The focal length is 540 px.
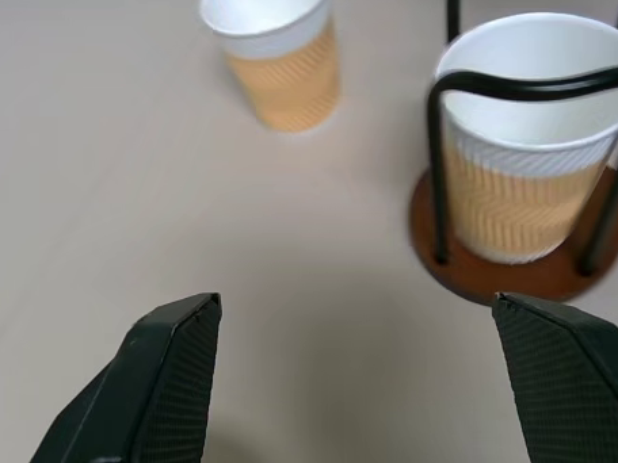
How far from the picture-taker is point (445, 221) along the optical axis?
0.817 feet

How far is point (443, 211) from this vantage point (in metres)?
0.24

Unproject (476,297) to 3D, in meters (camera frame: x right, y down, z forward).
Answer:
(0.079, 0.031, 0.253)

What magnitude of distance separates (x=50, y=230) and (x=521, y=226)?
0.937ft

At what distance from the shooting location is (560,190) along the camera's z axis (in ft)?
0.69

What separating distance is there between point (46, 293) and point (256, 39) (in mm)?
194

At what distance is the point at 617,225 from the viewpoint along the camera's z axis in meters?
0.25

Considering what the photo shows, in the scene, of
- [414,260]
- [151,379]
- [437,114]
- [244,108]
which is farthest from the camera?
[244,108]

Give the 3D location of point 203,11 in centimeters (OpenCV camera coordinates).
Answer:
(-5.8, -12.1, 30.0)

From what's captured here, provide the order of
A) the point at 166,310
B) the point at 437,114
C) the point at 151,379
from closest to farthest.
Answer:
1. the point at 151,379
2. the point at 166,310
3. the point at 437,114

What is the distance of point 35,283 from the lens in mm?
326

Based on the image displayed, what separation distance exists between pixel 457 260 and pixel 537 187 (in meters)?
0.07

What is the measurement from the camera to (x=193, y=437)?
0.08m

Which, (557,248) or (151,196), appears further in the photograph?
(151,196)

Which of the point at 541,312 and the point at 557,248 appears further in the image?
the point at 557,248

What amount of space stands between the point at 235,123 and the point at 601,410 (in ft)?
1.06

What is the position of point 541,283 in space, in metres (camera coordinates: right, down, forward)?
(0.108, 0.024, 0.248)

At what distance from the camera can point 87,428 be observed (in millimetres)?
61

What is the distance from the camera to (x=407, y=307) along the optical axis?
0.860ft

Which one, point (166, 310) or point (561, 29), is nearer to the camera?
point (166, 310)

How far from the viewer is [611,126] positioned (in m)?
0.19

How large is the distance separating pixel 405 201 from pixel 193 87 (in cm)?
18.7

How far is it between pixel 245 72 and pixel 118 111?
0.14m
